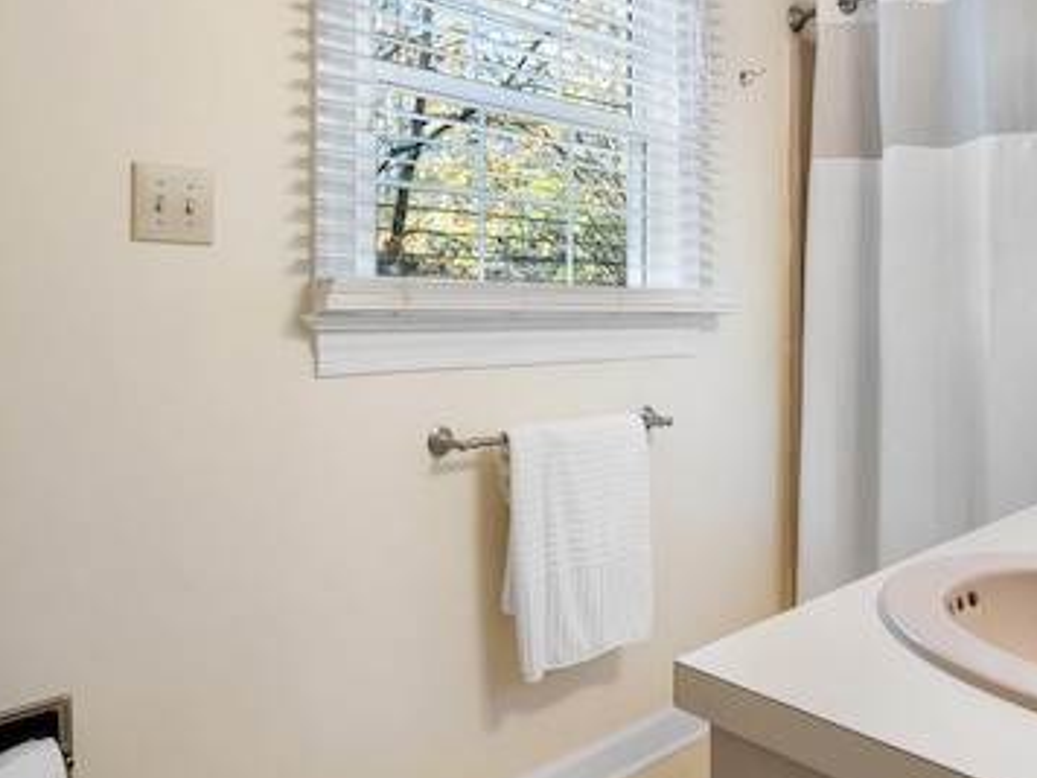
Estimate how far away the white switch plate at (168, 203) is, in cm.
126.0
